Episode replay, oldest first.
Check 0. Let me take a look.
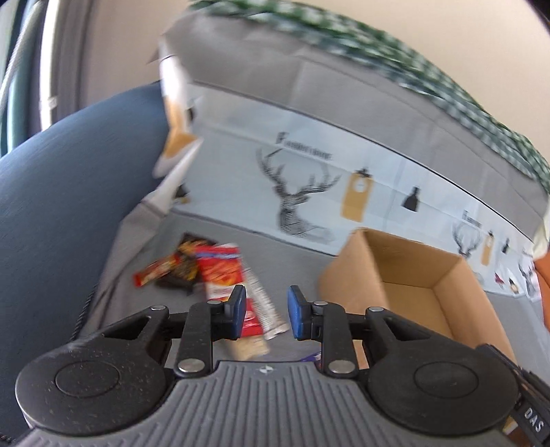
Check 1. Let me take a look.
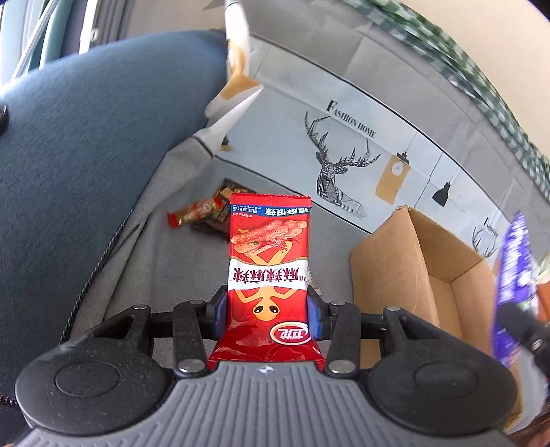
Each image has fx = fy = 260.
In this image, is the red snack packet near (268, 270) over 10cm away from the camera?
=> yep
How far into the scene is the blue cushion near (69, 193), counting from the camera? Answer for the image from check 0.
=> approximately 19.6cm
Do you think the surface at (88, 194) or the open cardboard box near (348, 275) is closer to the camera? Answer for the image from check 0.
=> the surface at (88, 194)
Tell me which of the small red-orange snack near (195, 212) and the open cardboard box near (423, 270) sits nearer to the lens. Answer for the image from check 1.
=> the open cardboard box
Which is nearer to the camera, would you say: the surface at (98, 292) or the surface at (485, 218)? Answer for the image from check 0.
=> the surface at (98, 292)
